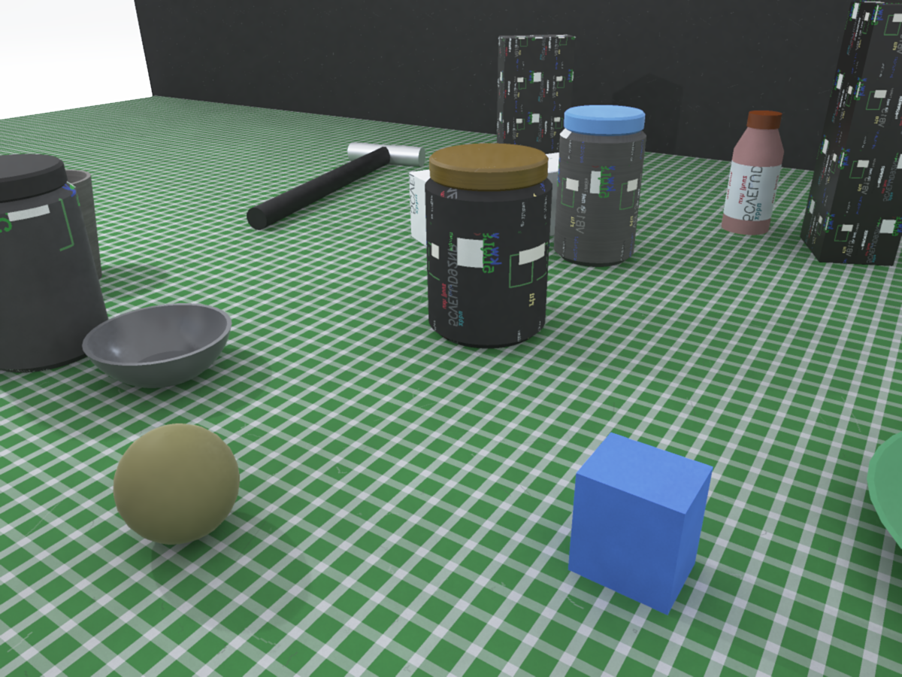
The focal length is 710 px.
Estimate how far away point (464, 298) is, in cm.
49.1
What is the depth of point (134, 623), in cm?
29.6
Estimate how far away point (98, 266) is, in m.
0.636
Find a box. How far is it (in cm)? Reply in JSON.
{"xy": [861, 145], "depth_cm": 60.6}
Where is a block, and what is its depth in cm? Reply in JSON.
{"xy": [638, 520], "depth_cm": 28.6}
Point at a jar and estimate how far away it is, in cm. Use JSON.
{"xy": [488, 243], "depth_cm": 46.9}
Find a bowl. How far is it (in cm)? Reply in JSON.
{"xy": [158, 343], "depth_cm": 50.6}
